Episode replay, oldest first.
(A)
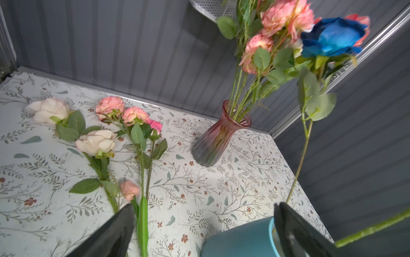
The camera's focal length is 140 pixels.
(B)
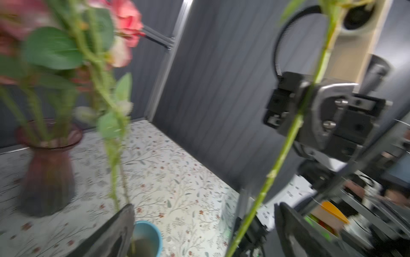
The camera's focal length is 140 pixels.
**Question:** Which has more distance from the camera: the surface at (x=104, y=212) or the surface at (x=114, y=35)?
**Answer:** the surface at (x=104, y=212)

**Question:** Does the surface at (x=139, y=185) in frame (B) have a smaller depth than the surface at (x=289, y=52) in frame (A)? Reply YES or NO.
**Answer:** NO

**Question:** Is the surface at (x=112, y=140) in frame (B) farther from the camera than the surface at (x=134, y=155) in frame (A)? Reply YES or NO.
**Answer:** NO

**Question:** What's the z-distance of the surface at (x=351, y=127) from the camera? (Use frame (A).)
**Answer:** about 643 mm

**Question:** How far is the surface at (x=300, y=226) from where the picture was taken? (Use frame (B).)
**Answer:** about 72 mm

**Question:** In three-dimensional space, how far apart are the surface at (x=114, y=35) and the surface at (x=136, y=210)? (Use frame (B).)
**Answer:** about 484 mm

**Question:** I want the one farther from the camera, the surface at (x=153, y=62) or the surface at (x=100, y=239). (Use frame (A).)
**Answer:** the surface at (x=153, y=62)

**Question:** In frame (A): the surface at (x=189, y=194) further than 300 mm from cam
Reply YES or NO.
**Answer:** YES

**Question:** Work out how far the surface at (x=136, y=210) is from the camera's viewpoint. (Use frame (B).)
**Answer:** about 470 mm

